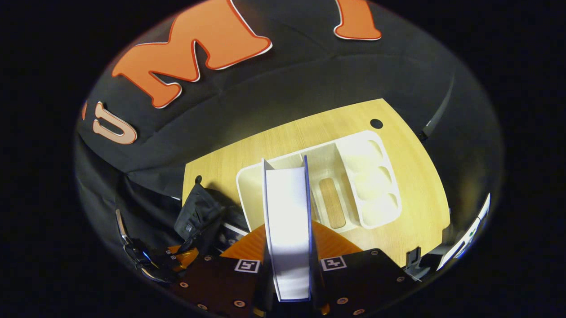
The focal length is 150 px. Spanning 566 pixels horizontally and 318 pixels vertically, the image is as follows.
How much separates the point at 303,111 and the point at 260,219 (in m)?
0.45

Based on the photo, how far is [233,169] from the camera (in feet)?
1.88

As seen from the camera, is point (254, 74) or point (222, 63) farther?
point (254, 74)

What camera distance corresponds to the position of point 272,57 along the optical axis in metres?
0.26

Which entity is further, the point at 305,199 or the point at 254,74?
the point at 254,74

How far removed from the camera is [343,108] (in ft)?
1.78

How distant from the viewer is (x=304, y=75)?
1.088 ft

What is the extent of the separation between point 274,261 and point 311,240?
0.04 meters

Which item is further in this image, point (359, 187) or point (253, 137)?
point (253, 137)

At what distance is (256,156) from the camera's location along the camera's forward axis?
22.22 inches

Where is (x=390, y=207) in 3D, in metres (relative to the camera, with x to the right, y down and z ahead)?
(0.223, 0.113, 0.222)

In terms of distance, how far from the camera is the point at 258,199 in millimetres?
400

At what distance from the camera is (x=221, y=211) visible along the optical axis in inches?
16.33

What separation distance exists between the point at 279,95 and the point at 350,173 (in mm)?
322

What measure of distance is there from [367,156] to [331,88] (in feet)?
0.95

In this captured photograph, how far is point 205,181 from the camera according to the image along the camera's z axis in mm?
600

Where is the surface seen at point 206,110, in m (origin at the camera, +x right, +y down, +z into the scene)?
(-0.236, -0.172, 0.377)

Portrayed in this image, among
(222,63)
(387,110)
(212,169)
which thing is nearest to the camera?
(222,63)

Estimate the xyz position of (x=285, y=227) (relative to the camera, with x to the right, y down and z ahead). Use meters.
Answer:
(0.002, 0.062, 0.103)

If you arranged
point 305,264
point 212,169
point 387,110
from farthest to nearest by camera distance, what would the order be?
point 212,169, point 387,110, point 305,264

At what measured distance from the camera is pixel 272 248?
0.10 metres

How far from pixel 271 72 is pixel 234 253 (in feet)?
1.30

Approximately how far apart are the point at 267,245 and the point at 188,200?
531 mm
